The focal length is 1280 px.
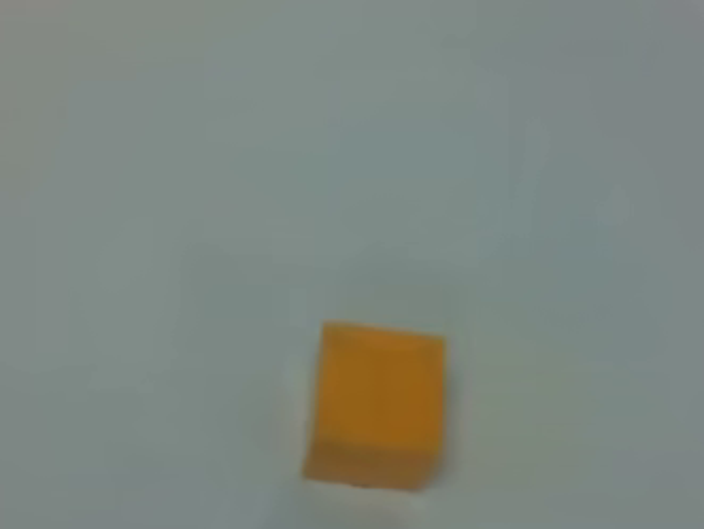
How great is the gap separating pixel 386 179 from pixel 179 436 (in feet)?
0.44

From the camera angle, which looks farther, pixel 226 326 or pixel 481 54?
pixel 481 54

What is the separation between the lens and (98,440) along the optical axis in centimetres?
41.9

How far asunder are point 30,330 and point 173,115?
10.7cm

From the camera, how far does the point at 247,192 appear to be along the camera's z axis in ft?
1.58

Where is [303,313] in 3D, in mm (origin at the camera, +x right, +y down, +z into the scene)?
(-17, 17, 455)

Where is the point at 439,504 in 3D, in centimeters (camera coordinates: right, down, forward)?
(2.9, 8.0, 42.3)

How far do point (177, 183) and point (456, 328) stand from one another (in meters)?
0.12

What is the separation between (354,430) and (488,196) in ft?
0.46

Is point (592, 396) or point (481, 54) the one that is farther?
point (481, 54)

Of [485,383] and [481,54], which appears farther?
[481,54]

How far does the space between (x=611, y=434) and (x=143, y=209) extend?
0.611 ft

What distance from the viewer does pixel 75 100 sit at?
0.49m

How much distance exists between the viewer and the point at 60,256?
0.45m

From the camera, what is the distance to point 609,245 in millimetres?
489

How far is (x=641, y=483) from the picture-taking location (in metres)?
0.44

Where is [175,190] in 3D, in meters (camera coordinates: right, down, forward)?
(-0.066, -0.028, 0.476)

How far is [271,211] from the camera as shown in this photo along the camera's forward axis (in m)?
0.48

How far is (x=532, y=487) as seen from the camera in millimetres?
431

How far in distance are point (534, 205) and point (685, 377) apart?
0.09 metres

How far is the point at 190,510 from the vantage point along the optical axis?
0.41m
